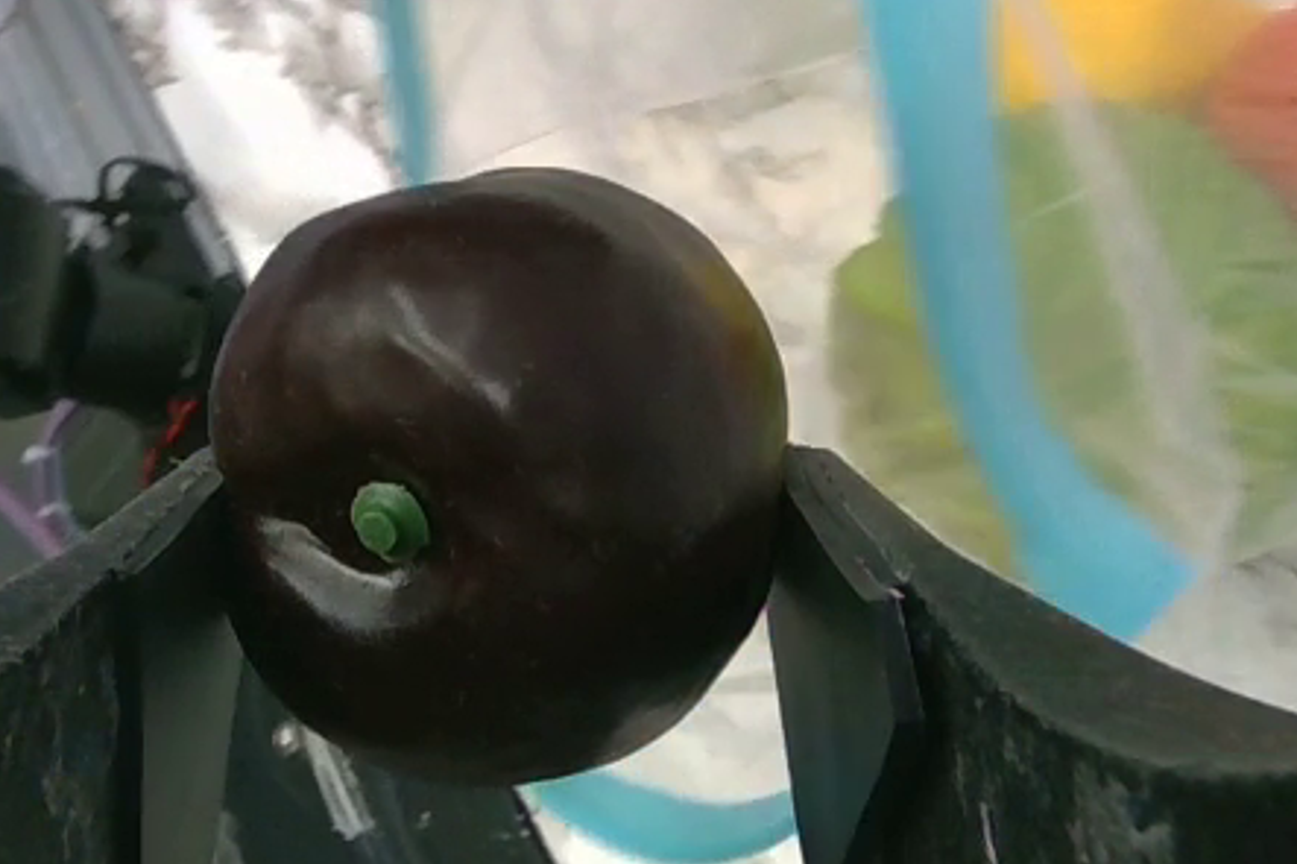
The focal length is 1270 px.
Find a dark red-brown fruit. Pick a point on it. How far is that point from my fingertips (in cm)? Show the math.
Where the fingertips would meet: pixel (515, 473), depth ≈ 14.9 cm
Dark red-brown fruit: pixel (499, 352), depth ≈ 10.6 cm
Ahead = object depth − fingertip depth = 10.6 − 14.9 = -4.3 cm
Right of the fingertips ≈ 0.1 cm
Down from the fingertips ≈ -1.5 cm
Total distance = √(ahead² + right² + down²) = √((-4.3)² + 0.1² + (-1.5)²) = 4.6 cm
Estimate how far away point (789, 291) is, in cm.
40.2
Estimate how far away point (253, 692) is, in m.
0.50
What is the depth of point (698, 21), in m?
0.45
